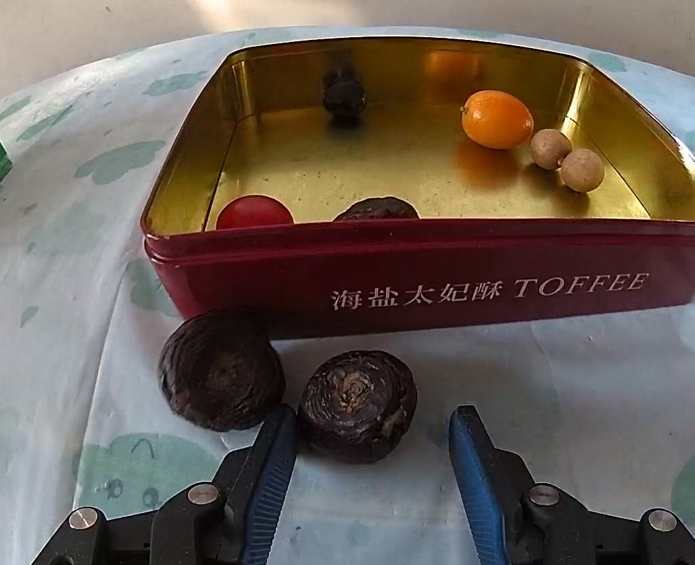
between pixel (x=86, y=356) and pixel (x=441, y=117) which is further from camera

Pixel (x=441, y=117) is the farther one.

Distance of pixel (x=86, y=356) relative to pixel (x=441, y=117)?

My estimate is 240 millimetres.

Are the camera and pixel (x=627, y=87) separated by more than 250 millimetres? Yes or no?

yes

checking depth order, pixel (x=605, y=334) or pixel (x=341, y=385) nearer the camera?

Pixel (x=341, y=385) is closer.

Guess how far pixel (x=169, y=162) is from the lens.

It's roughly 138 millimetres from the lens.

How far is pixel (x=341, y=385) from pixel (x=664, y=121)?

roughly 374 millimetres

Depth estimate for pixel (x=664, y=121), please.

It's roughly 275 millimetres from the lens.

Tell me how far it is between pixel (x=627, y=87) and pixel (x=605, y=334).

roughly 337 millimetres

